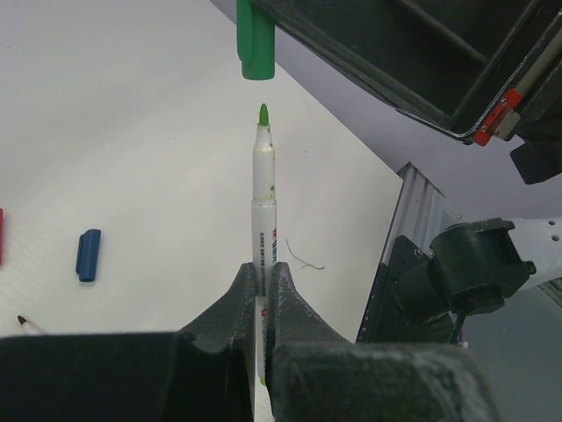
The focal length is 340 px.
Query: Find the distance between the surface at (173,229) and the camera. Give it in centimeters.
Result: approx. 32.2 centimeters
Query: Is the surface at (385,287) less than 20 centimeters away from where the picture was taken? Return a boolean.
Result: false
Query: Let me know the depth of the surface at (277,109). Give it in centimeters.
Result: approx. 50.9 centimeters
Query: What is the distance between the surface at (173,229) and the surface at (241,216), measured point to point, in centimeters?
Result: approx. 7.9 centimeters
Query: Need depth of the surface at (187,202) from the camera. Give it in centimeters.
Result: approx. 34.4 centimeters
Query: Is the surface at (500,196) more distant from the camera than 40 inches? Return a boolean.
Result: false
